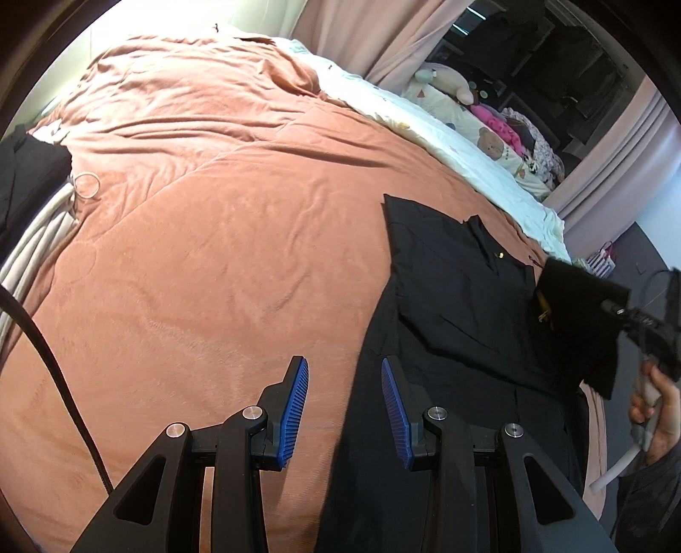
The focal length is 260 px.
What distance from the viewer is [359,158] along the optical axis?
458mm

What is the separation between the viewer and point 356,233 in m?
0.340

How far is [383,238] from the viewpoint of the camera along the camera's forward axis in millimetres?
362

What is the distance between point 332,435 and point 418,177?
578mm

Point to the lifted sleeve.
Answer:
(584, 306)

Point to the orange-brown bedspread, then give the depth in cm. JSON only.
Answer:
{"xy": [220, 238], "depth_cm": 24.0}

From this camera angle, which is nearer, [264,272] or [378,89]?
[264,272]

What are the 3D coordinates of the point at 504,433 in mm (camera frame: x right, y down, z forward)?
(51, 43, 62)

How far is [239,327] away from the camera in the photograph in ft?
0.669

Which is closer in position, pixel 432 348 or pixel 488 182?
pixel 432 348

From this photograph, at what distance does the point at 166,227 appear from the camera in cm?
21.6

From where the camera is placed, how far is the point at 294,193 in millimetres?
329

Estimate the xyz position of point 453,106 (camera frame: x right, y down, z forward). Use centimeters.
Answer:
(62.2, -106.2, 108.1)

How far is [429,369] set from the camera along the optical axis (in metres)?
0.261

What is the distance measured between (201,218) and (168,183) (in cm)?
8.0

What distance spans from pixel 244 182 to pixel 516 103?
223.0 centimetres

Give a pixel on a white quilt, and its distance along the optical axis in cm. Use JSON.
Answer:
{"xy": [446, 137], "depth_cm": 80.9}

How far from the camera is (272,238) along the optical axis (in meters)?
0.271

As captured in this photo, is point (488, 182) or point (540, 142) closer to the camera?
point (488, 182)

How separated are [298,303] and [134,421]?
0.583 ft

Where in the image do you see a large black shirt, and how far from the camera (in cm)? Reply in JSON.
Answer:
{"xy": [460, 314], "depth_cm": 32.8}
